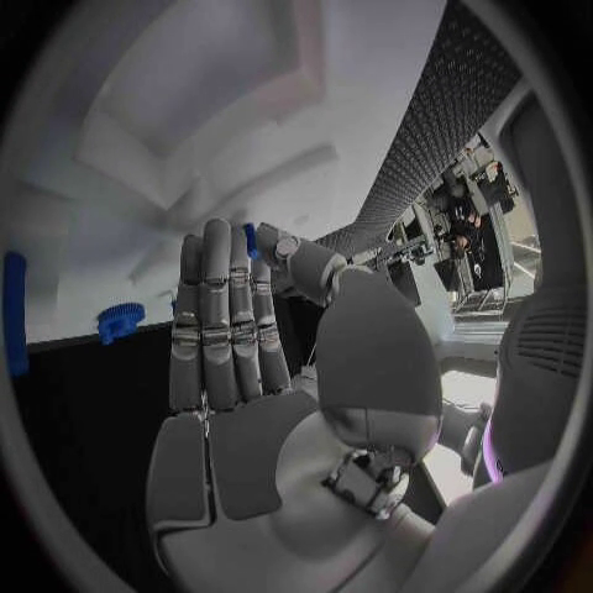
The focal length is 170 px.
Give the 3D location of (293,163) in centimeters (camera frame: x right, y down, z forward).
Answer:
(0.1, -6.6, 9.0)

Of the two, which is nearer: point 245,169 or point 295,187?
point 245,169

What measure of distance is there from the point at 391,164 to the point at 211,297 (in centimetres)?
18.0

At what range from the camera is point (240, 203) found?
0.105 metres

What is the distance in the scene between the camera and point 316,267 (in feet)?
0.279

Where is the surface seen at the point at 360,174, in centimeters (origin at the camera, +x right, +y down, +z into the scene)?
(6.1, -8.7, 12.6)

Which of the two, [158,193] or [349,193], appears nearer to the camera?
[158,193]

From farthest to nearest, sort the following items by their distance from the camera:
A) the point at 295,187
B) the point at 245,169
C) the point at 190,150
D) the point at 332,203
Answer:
1. the point at 332,203
2. the point at 295,187
3. the point at 245,169
4. the point at 190,150

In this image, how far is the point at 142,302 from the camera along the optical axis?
15.9cm

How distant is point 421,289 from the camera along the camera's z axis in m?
2.441

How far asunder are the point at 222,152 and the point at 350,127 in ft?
0.240

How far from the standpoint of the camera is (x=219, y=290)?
8.4 cm

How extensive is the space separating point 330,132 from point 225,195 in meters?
0.070

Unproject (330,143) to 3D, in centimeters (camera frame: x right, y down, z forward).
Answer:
(2.4, -7.5, 8.4)

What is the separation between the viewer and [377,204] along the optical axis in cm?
21.6

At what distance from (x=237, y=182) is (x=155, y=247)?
2.95 inches

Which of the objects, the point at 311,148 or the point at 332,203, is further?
the point at 332,203

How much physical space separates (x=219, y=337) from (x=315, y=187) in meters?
0.112

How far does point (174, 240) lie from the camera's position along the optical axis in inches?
4.06

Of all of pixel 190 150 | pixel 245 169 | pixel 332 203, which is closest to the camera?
pixel 190 150

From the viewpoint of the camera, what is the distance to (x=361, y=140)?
0.087 meters

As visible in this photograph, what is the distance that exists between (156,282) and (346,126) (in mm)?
198

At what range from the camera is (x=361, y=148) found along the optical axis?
95mm
